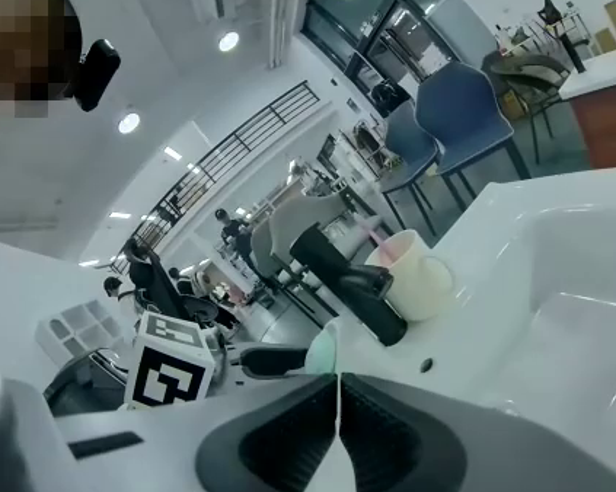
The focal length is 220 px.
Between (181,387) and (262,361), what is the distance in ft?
0.384

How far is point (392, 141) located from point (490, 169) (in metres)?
0.802

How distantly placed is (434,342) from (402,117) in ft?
5.238

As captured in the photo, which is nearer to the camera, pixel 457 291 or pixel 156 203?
pixel 457 291

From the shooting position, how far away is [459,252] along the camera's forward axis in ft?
0.940

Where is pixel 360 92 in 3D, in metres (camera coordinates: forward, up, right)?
(4.809, 3.831, 1.168)

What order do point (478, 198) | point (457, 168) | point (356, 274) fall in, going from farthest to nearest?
point (457, 168) → point (478, 198) → point (356, 274)

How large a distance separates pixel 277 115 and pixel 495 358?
661.0 cm

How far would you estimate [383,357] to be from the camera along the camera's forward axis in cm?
22.0

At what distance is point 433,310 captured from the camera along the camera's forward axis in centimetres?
23.3

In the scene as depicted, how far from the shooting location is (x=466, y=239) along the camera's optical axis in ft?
0.965

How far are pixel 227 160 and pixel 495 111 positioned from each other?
5800 mm

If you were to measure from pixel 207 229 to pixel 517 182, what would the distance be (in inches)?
236.06

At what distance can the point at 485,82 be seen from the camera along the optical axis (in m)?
0.724

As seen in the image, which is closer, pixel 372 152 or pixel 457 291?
pixel 457 291

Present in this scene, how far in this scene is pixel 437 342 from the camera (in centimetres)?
21.9

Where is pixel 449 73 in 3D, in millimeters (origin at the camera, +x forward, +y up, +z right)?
(837, 913, 677)

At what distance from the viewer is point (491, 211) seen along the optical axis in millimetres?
290

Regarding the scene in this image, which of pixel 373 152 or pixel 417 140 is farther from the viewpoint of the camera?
pixel 373 152

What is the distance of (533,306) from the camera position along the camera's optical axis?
0.202 m

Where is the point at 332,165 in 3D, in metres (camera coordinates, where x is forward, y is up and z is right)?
(6.253, 2.365, 0.678)

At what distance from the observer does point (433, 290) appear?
0.742 feet

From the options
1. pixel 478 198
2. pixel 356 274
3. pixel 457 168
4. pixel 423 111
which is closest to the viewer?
pixel 356 274
